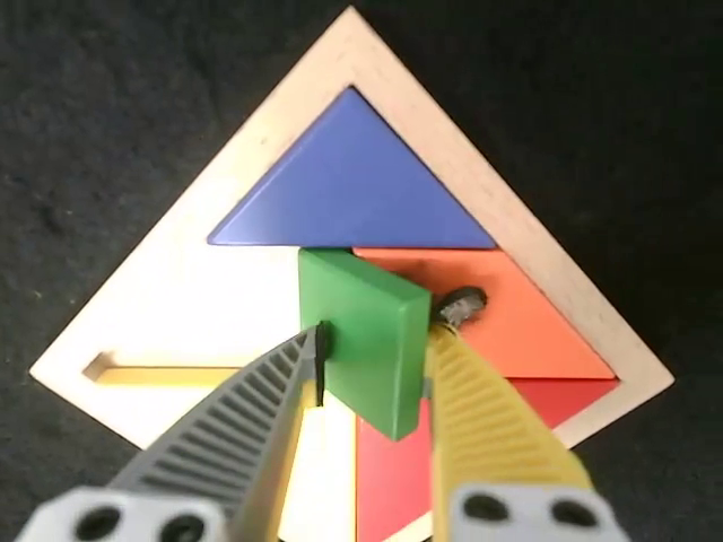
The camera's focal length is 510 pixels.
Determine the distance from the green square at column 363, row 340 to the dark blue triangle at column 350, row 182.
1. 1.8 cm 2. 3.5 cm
2. 3.5 cm

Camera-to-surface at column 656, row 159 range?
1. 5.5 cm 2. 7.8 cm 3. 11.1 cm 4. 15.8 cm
3. 11.1 cm

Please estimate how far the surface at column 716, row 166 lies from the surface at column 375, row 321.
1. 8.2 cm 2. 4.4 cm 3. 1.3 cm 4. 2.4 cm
1. 8.2 cm

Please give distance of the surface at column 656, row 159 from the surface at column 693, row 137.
0.8 cm.

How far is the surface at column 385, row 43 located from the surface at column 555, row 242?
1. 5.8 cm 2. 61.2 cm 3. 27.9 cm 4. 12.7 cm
1. 5.8 cm

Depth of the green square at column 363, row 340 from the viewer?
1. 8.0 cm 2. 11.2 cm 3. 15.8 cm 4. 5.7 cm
2. 11.2 cm

